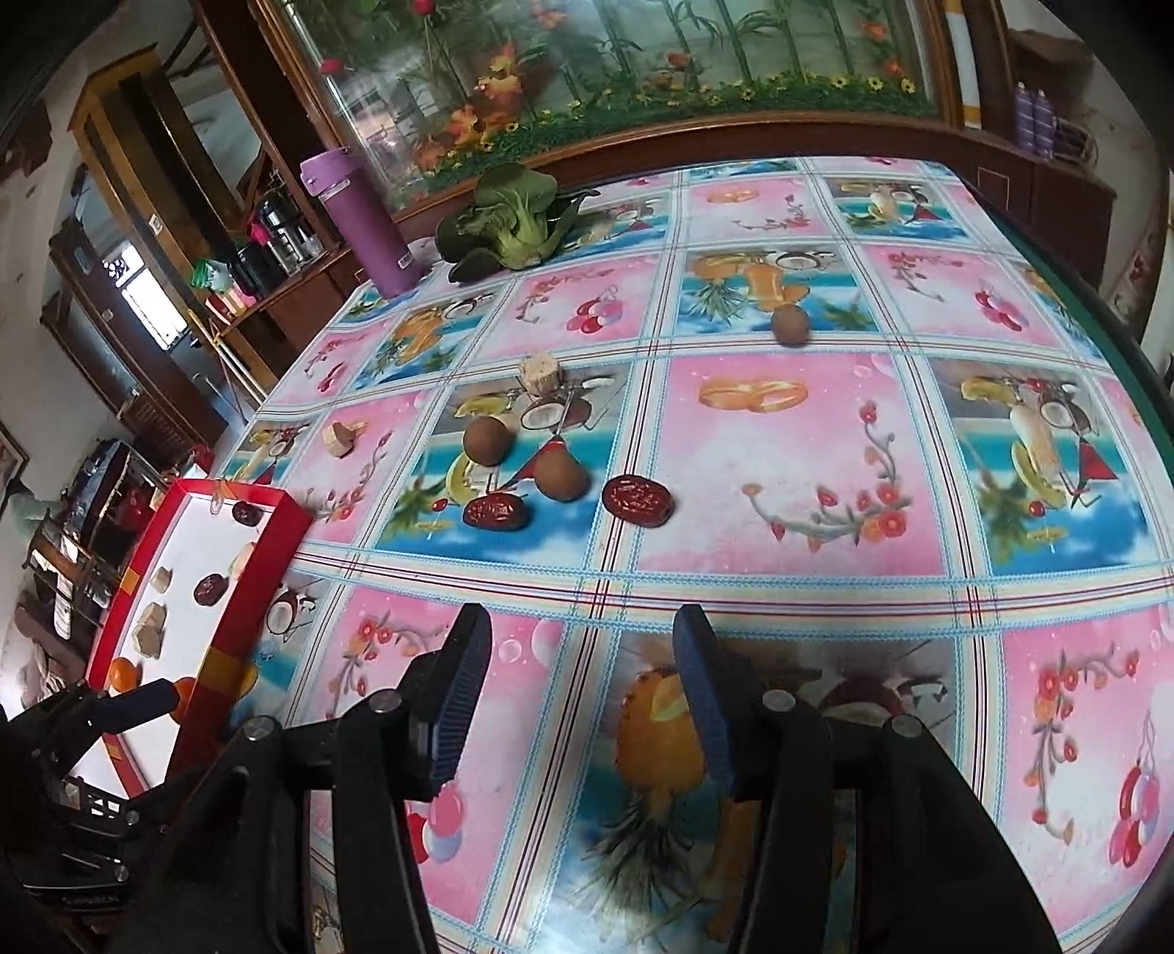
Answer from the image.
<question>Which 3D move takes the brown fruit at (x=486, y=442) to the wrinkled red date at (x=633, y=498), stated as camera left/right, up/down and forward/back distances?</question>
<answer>6.7 centimeters to the right, then 2.8 centimeters down, then 4.8 centimeters back</answer>
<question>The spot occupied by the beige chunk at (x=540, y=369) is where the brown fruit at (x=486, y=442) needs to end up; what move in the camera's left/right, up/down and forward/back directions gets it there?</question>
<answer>2.4 centimeters to the right, then 4.4 centimeters up, then 2.5 centimeters forward</answer>
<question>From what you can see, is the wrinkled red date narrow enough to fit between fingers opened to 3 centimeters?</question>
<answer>Yes</answer>
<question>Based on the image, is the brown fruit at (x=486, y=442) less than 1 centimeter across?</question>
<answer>No</answer>
